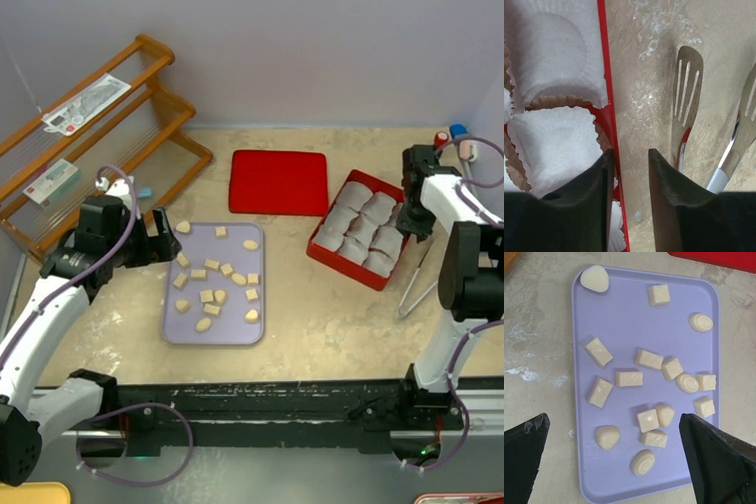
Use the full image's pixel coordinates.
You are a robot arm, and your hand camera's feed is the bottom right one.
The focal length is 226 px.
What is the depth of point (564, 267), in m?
0.274
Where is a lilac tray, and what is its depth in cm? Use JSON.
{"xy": [625, 325], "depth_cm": 30.2}
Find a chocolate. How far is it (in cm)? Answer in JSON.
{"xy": [629, 378], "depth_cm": 29.5}
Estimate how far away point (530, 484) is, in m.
0.119
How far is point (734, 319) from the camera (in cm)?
37.1
